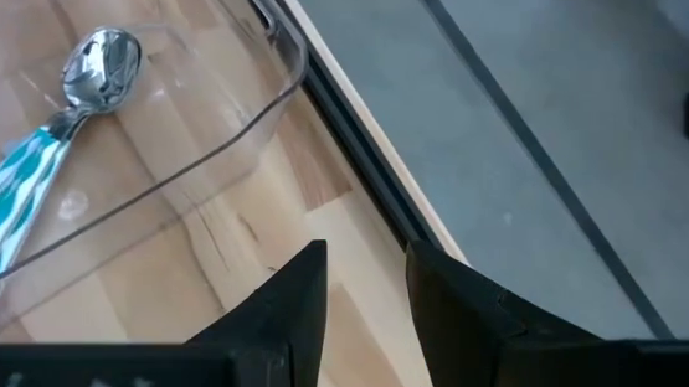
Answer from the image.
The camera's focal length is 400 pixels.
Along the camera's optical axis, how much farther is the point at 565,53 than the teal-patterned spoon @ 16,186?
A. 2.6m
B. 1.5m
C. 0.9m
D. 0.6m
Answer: B
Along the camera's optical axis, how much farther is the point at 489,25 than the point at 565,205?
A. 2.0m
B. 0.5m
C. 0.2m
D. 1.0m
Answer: C
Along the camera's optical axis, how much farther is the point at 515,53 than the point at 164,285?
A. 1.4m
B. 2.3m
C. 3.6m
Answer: A
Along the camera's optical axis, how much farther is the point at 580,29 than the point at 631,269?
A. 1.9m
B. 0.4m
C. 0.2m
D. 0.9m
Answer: B
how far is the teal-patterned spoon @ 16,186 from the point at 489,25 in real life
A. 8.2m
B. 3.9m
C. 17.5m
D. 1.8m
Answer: D
